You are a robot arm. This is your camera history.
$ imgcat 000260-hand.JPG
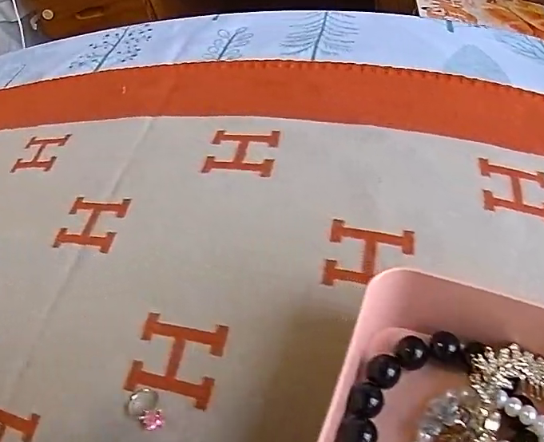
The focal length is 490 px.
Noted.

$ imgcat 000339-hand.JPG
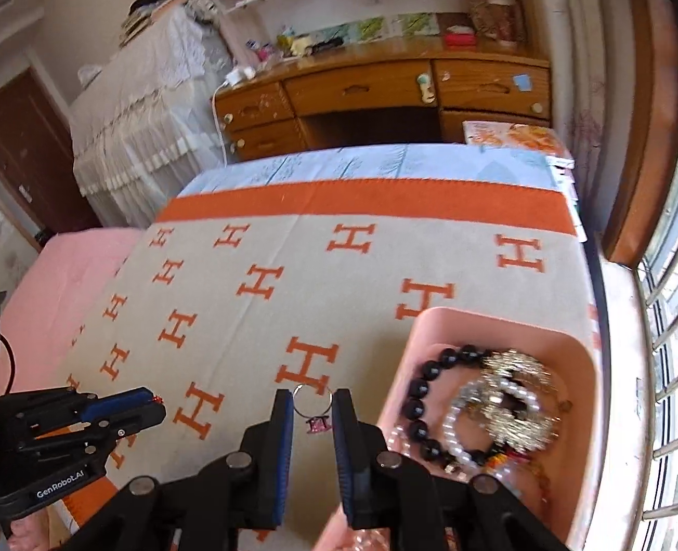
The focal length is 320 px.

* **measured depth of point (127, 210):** 164 cm.
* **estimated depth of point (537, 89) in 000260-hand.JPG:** 34 cm.
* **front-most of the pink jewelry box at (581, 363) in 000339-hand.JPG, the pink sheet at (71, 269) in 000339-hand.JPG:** The pink jewelry box.
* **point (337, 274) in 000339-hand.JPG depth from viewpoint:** 31 cm.
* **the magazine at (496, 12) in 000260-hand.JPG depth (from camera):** 64 cm.
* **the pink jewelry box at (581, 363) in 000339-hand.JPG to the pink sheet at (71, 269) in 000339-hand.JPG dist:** 139 cm.
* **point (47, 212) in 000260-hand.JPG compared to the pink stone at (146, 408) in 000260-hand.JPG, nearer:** The pink stone at (146, 408) in 000260-hand.JPG.
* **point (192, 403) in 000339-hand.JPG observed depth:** 25 cm.
